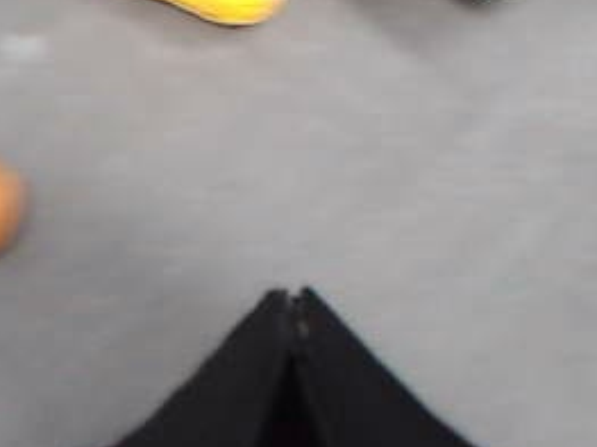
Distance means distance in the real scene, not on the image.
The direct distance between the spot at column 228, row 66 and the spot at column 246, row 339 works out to 0.485 m.
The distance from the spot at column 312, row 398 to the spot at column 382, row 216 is 0.427 m.
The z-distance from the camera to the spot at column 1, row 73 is 0.617 m.
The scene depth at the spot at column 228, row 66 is 0.588 m.
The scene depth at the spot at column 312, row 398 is 0.102 m.
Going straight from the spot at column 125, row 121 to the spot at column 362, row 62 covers 0.139 m.
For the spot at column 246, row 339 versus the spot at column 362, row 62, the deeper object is the spot at column 362, row 62.
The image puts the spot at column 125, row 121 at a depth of 0.584 m.
